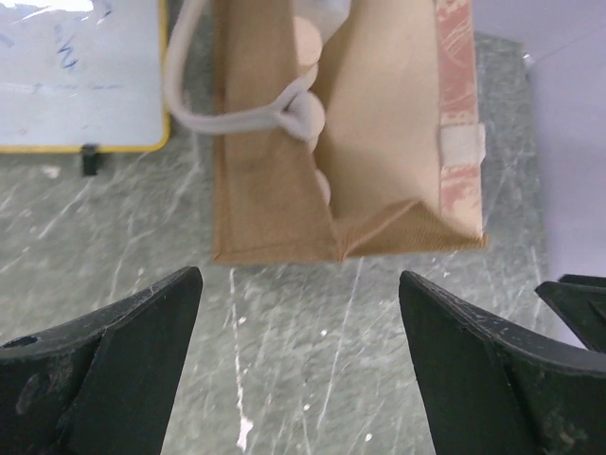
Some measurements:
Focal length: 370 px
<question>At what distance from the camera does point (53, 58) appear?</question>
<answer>32.4 centimeters</answer>
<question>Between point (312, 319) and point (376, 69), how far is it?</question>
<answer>30.5 centimeters</answer>
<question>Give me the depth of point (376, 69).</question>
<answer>36.4 centimeters</answer>
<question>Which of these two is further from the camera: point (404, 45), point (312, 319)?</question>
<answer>point (312, 319)</answer>
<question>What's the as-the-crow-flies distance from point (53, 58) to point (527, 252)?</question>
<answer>74.3 centimeters</answer>
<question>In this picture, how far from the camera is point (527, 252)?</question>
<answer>66.8 centimeters</answer>
